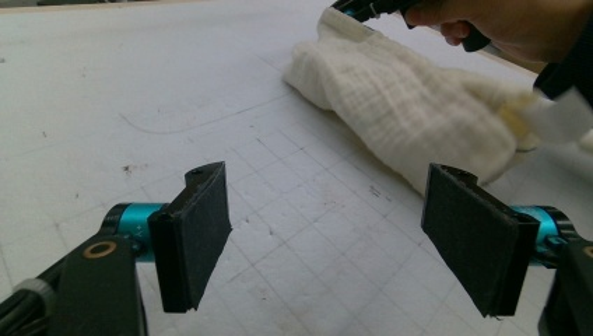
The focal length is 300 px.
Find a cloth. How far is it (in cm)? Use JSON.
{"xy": [406, 105], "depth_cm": 20.3}
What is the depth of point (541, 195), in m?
0.221
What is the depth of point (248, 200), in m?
0.169
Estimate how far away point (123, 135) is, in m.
0.190
